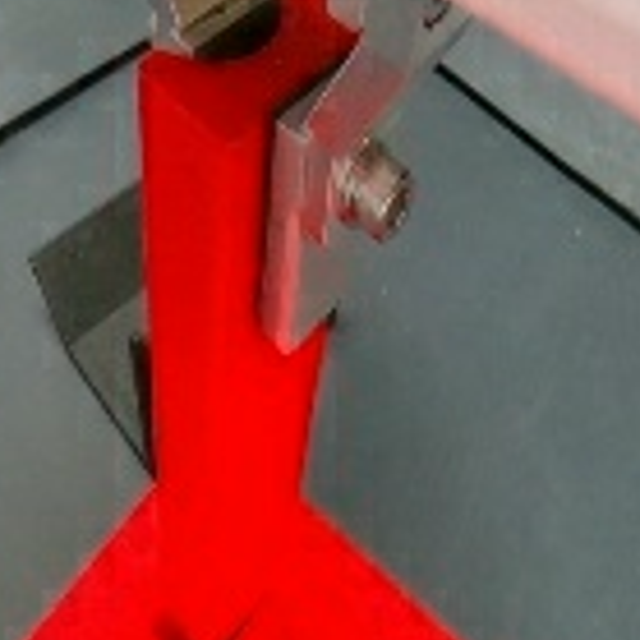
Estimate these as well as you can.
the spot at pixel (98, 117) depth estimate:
0.472m
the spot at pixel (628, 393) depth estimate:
0.382m
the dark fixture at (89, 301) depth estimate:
0.368m
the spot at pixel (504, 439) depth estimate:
0.361m
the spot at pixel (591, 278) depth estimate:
0.422m
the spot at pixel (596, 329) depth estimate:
0.403m
